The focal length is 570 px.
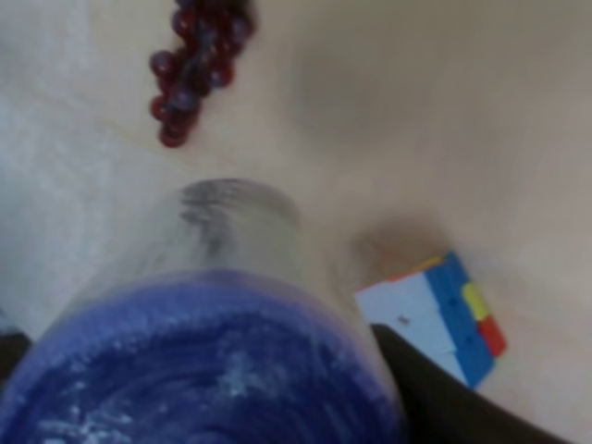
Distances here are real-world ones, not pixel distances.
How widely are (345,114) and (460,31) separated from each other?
8.3 centimetres

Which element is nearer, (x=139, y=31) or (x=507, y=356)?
(x=507, y=356)

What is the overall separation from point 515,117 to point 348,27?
0.398ft

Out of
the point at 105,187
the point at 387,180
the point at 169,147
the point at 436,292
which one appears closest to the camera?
the point at 436,292

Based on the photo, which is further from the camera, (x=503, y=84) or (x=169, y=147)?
(x=169, y=147)

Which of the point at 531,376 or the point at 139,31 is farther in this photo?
the point at 139,31

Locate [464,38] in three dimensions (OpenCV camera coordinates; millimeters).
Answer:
(88, -106, 309)

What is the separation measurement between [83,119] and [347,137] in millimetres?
291

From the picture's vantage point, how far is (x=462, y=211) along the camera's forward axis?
31.5cm

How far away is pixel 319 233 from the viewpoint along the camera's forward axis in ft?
1.236

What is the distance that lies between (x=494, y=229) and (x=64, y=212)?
16.79 inches

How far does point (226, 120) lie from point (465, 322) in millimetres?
229

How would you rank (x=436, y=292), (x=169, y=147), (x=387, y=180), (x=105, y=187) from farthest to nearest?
(x=105, y=187), (x=169, y=147), (x=387, y=180), (x=436, y=292)

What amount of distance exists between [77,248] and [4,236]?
14.8cm

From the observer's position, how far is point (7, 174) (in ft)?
2.081

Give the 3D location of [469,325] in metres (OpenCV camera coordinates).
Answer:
(0.086, 0.046, 0.291)

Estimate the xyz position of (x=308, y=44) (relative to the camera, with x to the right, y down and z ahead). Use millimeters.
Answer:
(5, -124, 372)

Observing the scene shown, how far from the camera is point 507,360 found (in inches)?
11.97

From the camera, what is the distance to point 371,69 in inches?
13.61

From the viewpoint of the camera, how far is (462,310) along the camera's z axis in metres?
0.291

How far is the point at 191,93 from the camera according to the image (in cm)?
39.6

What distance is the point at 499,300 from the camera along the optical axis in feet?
1.001

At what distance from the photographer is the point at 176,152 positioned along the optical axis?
45.3cm
